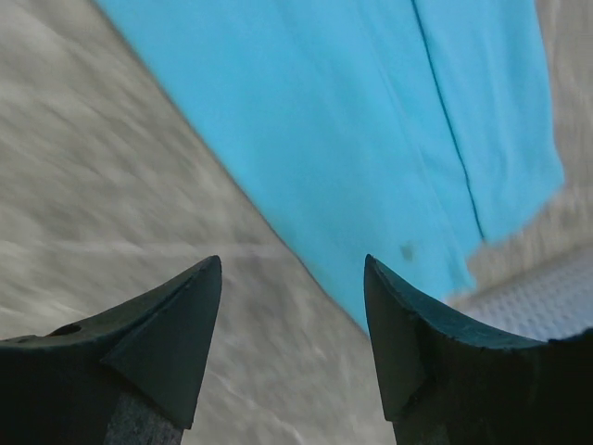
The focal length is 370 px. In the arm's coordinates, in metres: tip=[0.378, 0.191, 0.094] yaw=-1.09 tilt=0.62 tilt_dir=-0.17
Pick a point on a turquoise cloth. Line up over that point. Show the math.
Turquoise cloth: pixel (382, 127)
Spot straight below the gripper: (242, 203)
Error right in the image ≈ 0.094 m
Error up in the image ≈ 0.039 m
Image right, in the arm's axes = (cos(yaw), sin(yaw)) = (cos(-1.09), sin(-1.09)) = (0.462, -0.887)
Image up, in the arm's axes = (-sin(yaw), cos(yaw)) = (0.887, 0.462)
Move = error right × image right + error up × image up = 0.094 × (0.462, -0.887) + 0.039 × (0.887, 0.462) = (0.078, -0.065) m
Goal = tip + move = (0.378, 0.191) + (0.078, -0.065) = (0.456, 0.126) m
Length of the move = √(0.078² + (-0.065)²) = 0.102 m
Lined up already (within 0.02 m)? 0.102 ≥ 0.02, so no
